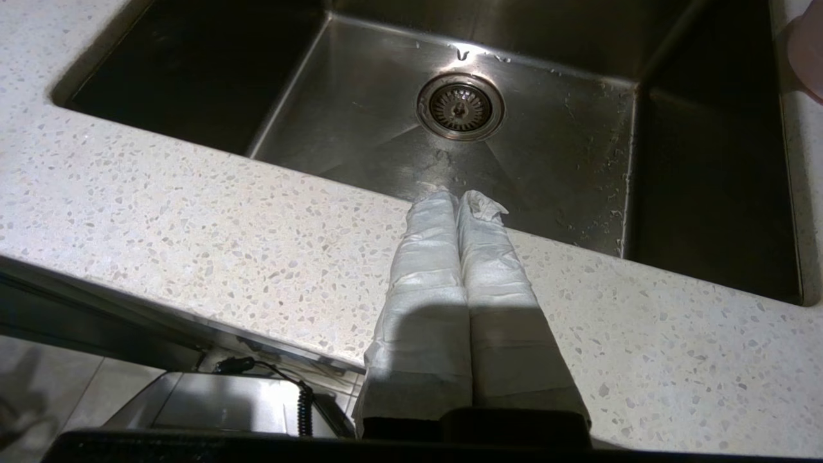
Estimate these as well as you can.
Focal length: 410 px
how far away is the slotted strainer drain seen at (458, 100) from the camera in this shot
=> Approximately 57.6 cm.
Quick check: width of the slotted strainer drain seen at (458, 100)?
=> Approximately 11.8 cm.
